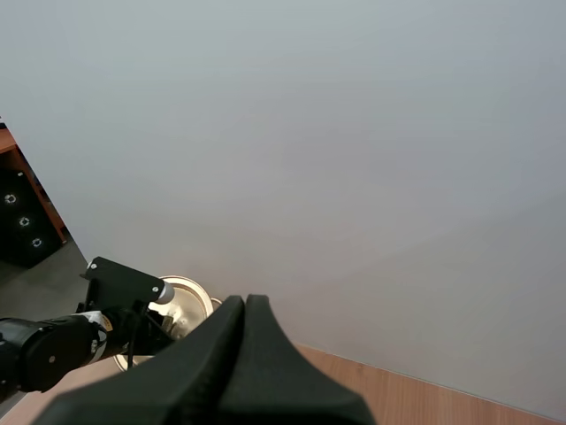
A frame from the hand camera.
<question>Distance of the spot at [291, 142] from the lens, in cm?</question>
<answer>42.8 cm.</answer>
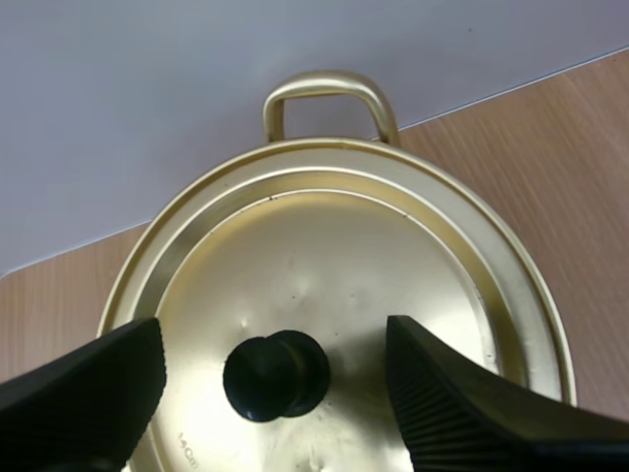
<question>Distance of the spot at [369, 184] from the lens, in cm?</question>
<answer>14.4 cm.</answer>
